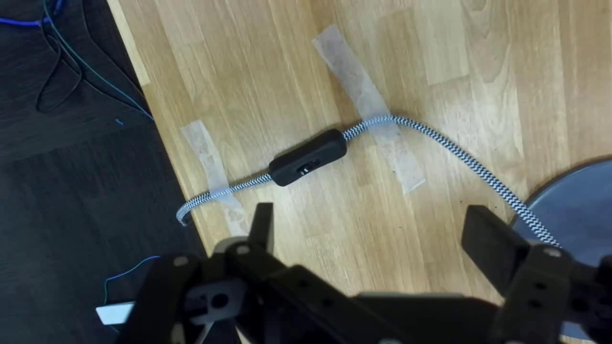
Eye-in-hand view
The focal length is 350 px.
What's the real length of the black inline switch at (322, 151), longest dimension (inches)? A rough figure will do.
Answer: The overall length of the black inline switch at (322, 151) works out to 2 inches.
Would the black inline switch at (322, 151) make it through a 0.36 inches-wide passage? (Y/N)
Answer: N
